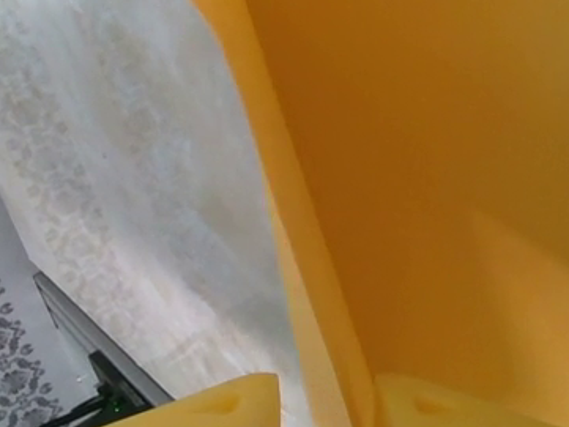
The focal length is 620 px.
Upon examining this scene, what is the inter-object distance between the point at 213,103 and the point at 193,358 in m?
0.171

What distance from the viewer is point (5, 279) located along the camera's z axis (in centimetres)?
75.2

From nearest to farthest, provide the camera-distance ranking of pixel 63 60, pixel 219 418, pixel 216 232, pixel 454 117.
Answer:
1. pixel 219 418
2. pixel 454 117
3. pixel 216 232
4. pixel 63 60

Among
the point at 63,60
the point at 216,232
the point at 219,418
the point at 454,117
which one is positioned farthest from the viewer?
the point at 63,60

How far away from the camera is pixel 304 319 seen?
0.627ft

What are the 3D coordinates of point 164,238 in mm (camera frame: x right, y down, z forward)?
(-51, 10, 271)

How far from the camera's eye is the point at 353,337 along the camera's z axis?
164 mm

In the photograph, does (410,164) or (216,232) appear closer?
(410,164)

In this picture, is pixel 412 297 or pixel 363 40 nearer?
pixel 363 40

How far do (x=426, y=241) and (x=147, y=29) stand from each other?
0.117m

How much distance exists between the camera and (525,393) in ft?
0.392

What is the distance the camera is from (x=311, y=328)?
0.190m

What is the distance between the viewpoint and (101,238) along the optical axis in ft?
1.209

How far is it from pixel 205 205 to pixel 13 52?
0.200 metres

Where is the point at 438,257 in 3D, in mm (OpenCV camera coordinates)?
(31, 9, 123)

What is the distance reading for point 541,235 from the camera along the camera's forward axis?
0.100 metres

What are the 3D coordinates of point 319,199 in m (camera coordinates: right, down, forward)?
(0.009, -0.004, 0.151)

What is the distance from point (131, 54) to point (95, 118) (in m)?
0.073

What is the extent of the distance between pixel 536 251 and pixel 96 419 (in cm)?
45.0

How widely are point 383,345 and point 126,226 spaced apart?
189mm

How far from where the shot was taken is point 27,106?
0.377m

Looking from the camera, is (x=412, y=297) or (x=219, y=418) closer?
(x=219, y=418)

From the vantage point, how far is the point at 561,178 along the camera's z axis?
9.2 centimetres
